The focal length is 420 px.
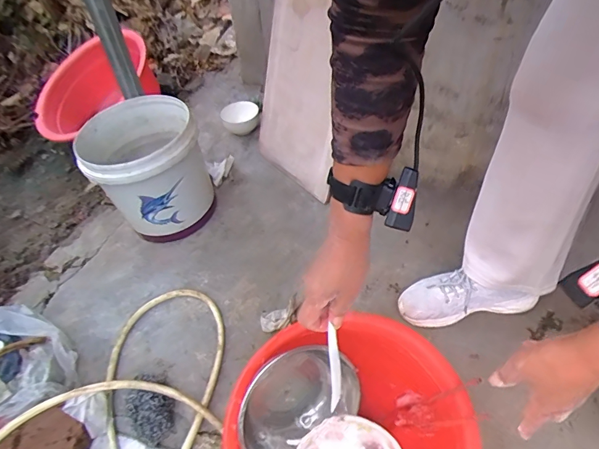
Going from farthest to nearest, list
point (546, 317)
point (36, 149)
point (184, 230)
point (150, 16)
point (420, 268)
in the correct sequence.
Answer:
point (150, 16) → point (36, 149) → point (184, 230) → point (420, 268) → point (546, 317)

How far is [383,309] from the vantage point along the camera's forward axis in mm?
861

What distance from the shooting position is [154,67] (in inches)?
69.97

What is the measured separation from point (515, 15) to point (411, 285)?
548mm

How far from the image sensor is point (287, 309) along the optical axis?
872 millimetres

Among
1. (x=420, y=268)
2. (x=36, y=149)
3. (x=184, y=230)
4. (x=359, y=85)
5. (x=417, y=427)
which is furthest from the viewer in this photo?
(x=36, y=149)

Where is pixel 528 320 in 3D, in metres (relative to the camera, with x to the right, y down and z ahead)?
(0.448, 0.187, 0.818)

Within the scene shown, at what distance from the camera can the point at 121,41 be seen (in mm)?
1038

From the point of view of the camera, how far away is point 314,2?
0.98 meters

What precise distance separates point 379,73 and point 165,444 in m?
0.69

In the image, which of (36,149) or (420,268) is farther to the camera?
(36,149)

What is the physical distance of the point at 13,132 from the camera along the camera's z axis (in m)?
1.65

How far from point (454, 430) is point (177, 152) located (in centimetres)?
70.6

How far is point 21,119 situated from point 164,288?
1.28 m

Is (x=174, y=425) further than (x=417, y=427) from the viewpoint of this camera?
Yes

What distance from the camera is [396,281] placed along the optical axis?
0.91 metres

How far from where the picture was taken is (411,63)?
401 millimetres

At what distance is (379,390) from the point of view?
0.68 meters

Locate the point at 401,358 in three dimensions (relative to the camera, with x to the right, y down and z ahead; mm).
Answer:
(173, 227, 712)

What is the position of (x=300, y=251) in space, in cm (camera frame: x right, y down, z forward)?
(0.1, 6.5, 99.1)

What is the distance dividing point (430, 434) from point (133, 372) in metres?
0.55

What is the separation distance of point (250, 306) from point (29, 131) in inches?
52.92

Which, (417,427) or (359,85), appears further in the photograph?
(417,427)
